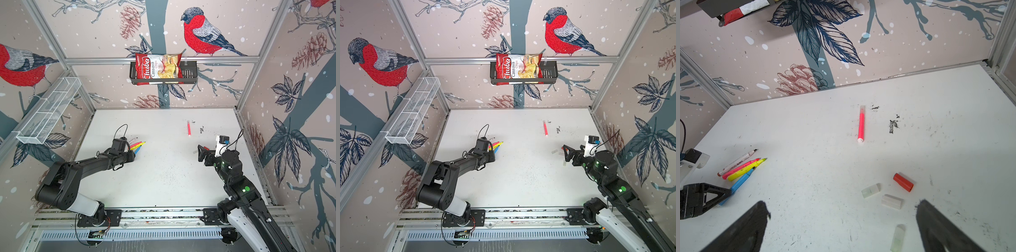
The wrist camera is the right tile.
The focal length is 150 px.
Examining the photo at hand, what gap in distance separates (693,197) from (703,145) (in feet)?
1.30

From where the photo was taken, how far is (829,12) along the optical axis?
49.1 centimetres

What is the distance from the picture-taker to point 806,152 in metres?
0.45

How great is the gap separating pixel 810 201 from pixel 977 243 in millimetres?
310

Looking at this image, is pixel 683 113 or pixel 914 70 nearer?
pixel 914 70

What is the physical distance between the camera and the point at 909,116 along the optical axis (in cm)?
43.8

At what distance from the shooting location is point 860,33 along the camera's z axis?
524 millimetres

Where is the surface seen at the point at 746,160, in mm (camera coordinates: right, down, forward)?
(-338, 107, 495)

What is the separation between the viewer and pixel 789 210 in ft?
1.17

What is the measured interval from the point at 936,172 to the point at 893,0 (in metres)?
0.46

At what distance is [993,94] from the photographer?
413 millimetres

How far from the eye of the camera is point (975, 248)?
64 mm

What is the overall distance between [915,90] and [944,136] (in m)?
0.18

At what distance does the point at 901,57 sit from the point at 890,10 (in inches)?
5.95

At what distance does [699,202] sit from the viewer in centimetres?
34.4

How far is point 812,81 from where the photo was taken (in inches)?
26.75

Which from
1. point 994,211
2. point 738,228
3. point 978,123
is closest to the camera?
point 738,228

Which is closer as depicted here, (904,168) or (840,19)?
(904,168)

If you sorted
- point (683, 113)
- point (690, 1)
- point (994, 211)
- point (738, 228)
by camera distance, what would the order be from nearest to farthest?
1. point (738, 228)
2. point (994, 211)
3. point (690, 1)
4. point (683, 113)

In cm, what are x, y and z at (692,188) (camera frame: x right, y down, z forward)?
(-35.9, 13.5, 33.9)

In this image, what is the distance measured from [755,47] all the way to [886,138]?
24.38 inches

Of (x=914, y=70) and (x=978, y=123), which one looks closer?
(x=978, y=123)

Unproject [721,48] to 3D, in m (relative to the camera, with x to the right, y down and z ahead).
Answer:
(-0.542, -0.308, 0.616)
